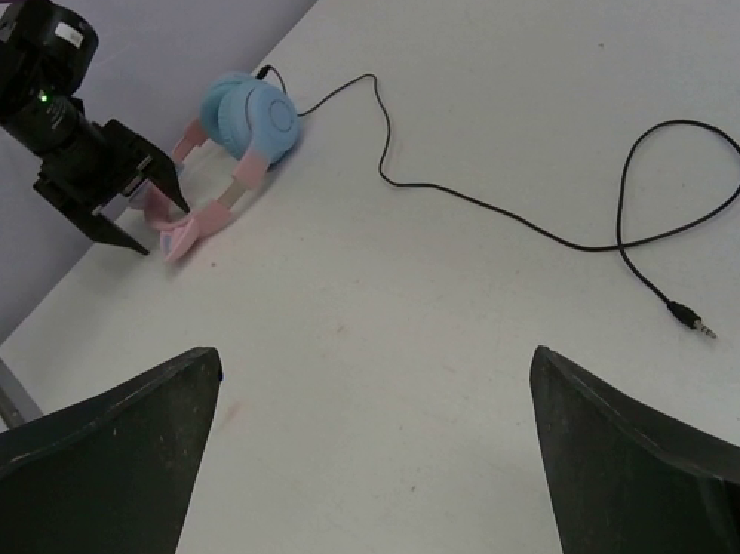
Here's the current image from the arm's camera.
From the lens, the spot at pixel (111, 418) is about 10 cm away.
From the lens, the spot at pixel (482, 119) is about 51 cm away.
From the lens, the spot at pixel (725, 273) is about 32 cm away.
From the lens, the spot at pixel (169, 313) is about 57 cm away.
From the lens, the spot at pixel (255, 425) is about 42 cm away.
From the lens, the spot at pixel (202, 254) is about 61 cm away.
